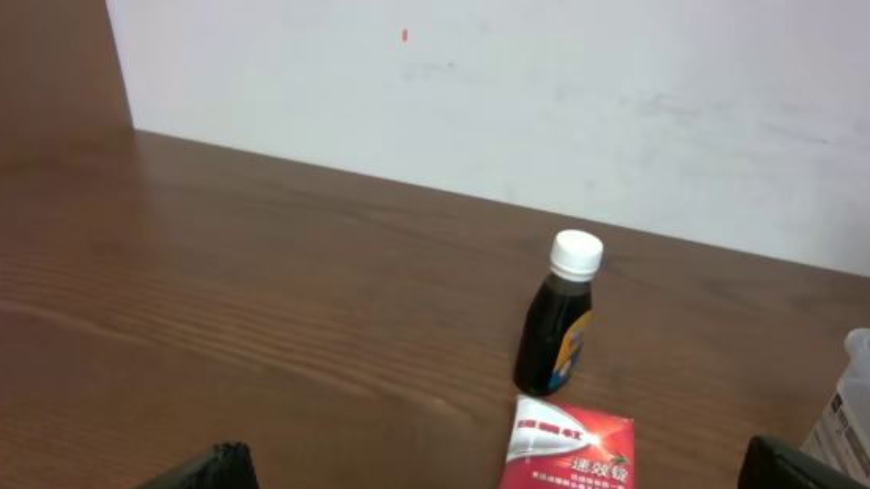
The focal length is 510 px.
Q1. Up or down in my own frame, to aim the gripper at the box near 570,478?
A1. To aim directly at the box near 570,478, the end effector must shift, in its own frame, down.

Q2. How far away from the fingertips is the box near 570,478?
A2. Looks like 6.9 inches.

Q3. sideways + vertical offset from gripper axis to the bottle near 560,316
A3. It's 1.8 inches to the right and 3.4 inches down.

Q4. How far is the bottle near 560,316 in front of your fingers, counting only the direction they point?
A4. 8.2 inches or so.

